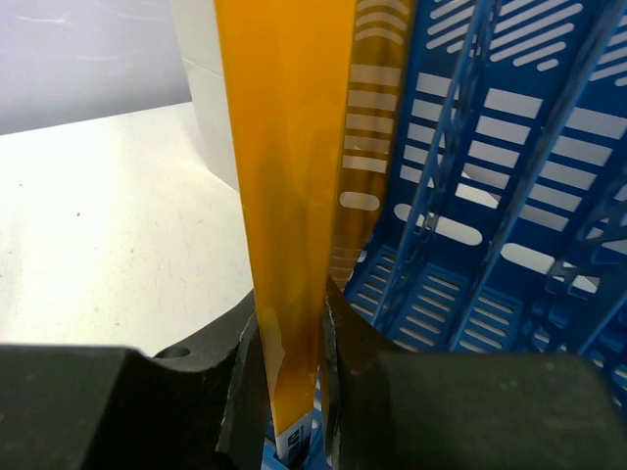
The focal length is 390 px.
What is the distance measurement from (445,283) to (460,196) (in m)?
0.092

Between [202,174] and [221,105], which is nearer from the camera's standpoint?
[221,105]

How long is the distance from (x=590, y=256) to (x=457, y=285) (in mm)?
119

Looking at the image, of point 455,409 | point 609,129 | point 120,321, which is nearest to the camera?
point 455,409

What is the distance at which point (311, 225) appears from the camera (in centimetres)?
9.3

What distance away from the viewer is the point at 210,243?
1.425ft

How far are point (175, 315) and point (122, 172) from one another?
27.2cm

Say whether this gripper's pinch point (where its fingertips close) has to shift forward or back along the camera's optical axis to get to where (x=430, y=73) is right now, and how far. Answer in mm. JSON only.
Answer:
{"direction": "forward", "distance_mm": 124}

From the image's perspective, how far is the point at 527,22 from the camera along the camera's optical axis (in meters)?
0.231

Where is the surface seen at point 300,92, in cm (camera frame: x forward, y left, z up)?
(7.1, 0.3, 2.7)

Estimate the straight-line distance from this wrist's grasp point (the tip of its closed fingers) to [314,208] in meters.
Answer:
0.064

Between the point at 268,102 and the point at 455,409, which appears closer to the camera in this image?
the point at 455,409

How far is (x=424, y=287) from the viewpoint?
0.372 metres

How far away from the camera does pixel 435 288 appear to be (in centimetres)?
37.0

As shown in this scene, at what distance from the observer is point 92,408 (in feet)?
0.115

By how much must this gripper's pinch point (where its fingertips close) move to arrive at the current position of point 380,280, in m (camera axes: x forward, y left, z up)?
(0.228, -0.072, -0.022)

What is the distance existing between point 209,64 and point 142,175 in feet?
0.677

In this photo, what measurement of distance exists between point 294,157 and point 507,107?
242 mm

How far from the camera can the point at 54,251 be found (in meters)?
0.425

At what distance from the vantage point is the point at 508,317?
1.133 feet

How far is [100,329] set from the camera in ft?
1.161

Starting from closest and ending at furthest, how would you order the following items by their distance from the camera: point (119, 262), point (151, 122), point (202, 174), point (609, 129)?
point (609, 129)
point (119, 262)
point (202, 174)
point (151, 122)

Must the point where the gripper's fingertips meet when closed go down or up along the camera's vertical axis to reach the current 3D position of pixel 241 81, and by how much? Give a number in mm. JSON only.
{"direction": "up", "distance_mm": 43}

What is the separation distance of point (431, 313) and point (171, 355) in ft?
1.036

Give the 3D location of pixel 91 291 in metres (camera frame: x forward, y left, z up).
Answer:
(0.386, 0.226, -0.051)

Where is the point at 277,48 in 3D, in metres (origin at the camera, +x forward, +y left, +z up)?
(0.063, 0.006, 0.032)

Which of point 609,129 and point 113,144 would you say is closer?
point 609,129
